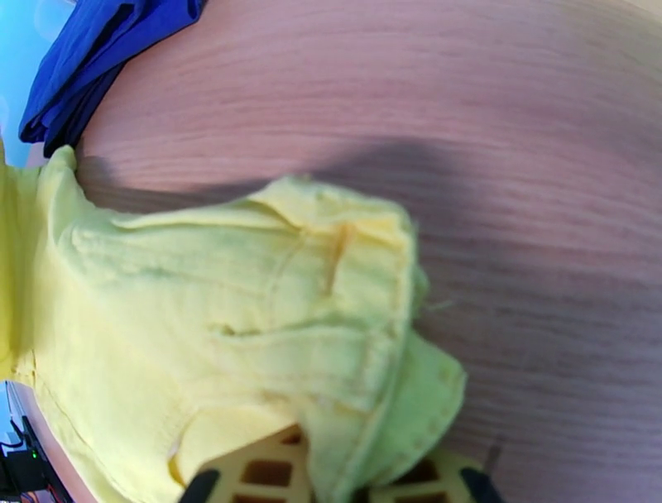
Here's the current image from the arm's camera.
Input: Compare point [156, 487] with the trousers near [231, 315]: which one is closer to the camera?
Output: the trousers near [231, 315]
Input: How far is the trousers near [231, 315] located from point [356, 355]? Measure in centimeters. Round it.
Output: 4 centimeters
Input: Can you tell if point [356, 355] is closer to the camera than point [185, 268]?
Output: yes
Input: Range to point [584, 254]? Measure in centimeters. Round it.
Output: 8 centimeters
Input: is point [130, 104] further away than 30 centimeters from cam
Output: no
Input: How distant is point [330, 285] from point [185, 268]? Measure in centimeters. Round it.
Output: 6 centimeters
